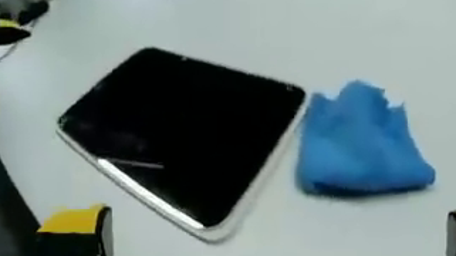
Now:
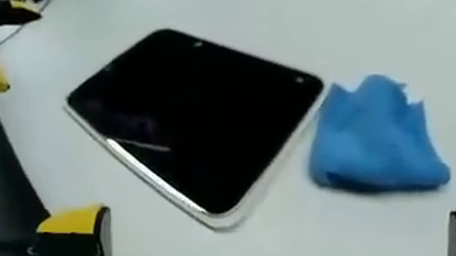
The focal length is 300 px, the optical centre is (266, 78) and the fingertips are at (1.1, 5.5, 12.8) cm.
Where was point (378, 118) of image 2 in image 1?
[360, 124]
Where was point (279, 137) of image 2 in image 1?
[265, 148]
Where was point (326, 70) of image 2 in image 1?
[307, 79]
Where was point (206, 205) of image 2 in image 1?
[199, 218]
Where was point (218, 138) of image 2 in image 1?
[206, 153]
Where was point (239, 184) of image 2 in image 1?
[230, 196]
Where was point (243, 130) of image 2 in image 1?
[230, 143]
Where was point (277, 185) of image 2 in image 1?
[266, 195]
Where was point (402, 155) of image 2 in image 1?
[386, 159]
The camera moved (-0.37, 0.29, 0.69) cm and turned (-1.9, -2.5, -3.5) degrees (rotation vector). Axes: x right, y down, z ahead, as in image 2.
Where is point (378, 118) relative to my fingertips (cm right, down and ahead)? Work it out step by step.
Match in image 1: (360, 124)
Lens distortion: small
Corrected for the turn = (360, 124) rotated by (1.9, 2.5, 3.5) degrees = (371, 121)
Parallax in x = 371 − 378 = -7 px, too small to triangulate
Depth ≈ 20.3 cm
Right of the camera ≈ 8.0 cm
Down from the camera ≈ 2.9 cm
From the fingertips = (right, down, depth) − fingertips = (8.0, 2.9, 20.3) − (1.1, 5.5, 12.8) = (6.9, -2.6, 7.5) cm
Between the fingers? no
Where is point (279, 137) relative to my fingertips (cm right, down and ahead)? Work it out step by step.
Match in image 1: (265, 148)
Lens distortion: small
Corrected for the turn = (265, 148) rotated by (1.9, 2.5, 3.5) degrees = (274, 138)
Parallax in x = 274 − 279 = -5 px, too small to triangulate
Depth ≈ 22.2 cm
Right of the camera = (x − centre x) × depth ÷ focal length = (279 − 266) × 22.2 ÷ 300 = 1.0 cm
Down from the camera = (y − centre y) × depth ÷ focal length = (137 − 78) × 22.2 ÷ 300 = 4.4 cm
From the fingertips = (right, down, depth) − fingertips = (1.0, 4.4, 22.2) − (1.1, 5.5, 12.8) = (-0.1, -1.1, 9.4) cm
Between the fingers? no
